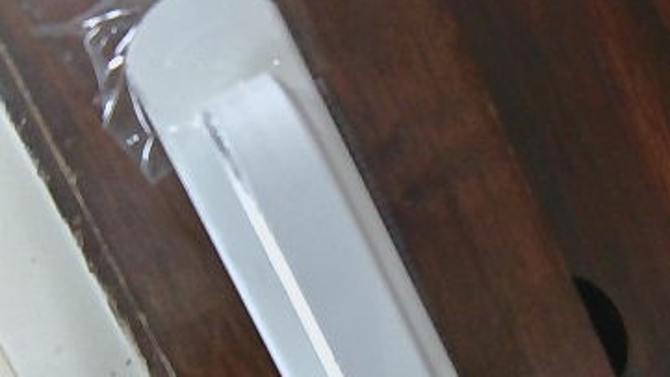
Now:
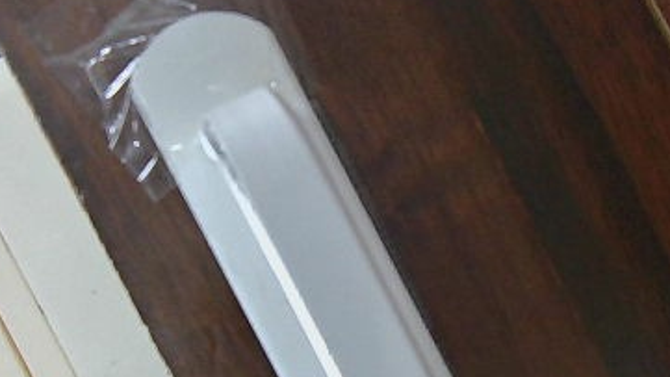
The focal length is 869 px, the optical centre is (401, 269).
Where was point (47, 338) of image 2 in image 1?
out of view
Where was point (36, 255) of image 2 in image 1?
out of view
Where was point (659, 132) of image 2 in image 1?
out of view
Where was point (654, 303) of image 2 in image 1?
out of view
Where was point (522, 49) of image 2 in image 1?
out of view
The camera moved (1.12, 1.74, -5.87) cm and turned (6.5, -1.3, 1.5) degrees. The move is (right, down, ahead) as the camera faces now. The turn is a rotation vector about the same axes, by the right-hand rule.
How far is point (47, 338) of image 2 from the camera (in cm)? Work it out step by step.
Same point in image 1: out of view, so can't triangulate
Depth by eye ≈ 27.3 cm
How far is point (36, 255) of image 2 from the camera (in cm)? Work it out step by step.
Same point in image 1: out of view, so can't triangulate
Depth by eye ≈ 27.4 cm
